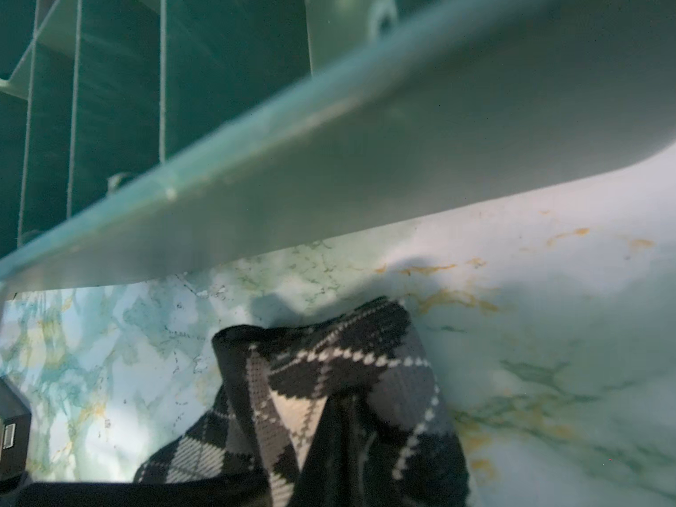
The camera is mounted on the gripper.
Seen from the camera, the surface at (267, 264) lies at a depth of 5.7 inches.
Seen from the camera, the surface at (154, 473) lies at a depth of 5.9 inches.
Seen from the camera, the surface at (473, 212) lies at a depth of 3.8 inches.
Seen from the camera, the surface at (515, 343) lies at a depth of 3.5 inches.
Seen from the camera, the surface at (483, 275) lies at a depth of 3.7 inches.
